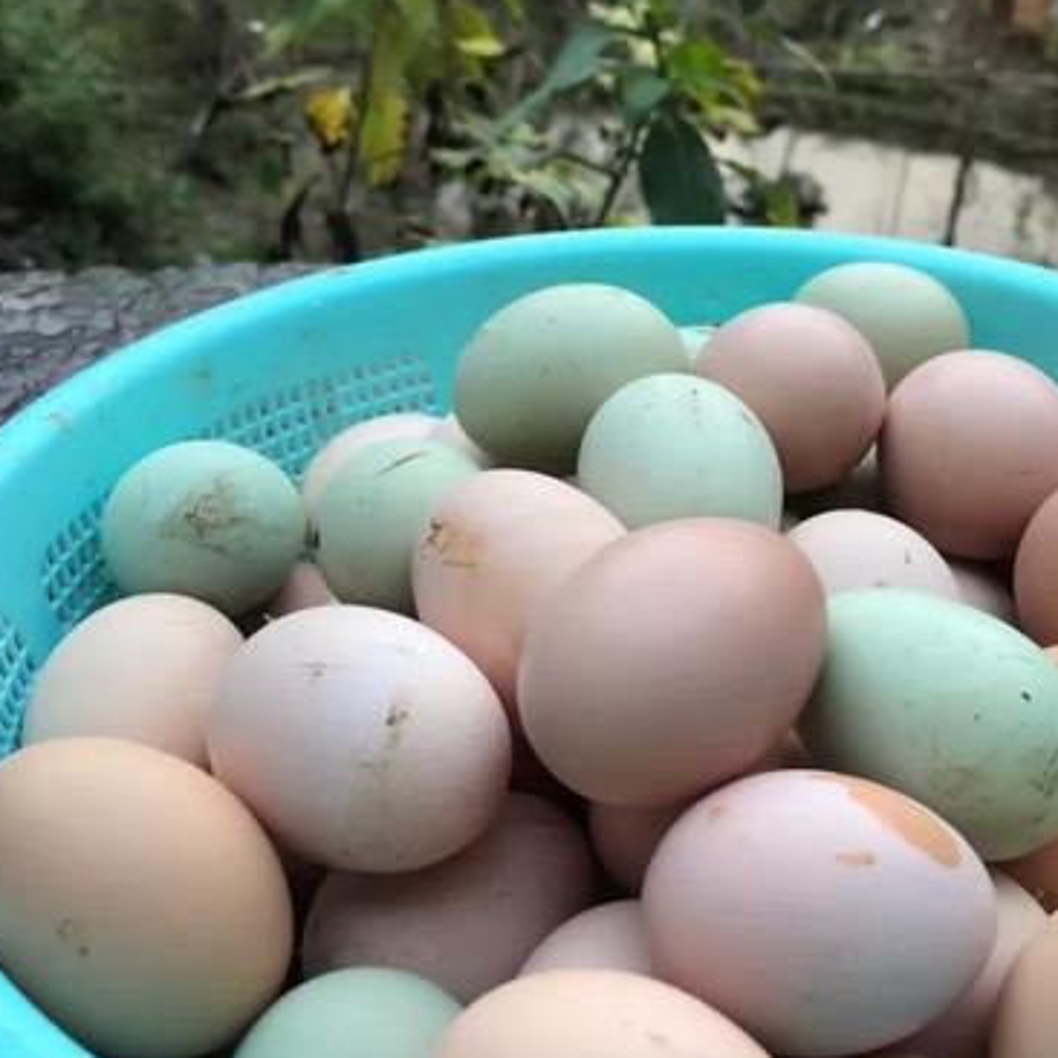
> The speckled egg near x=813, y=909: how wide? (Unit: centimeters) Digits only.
4.2
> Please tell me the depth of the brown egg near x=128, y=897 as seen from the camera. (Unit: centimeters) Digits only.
36.2
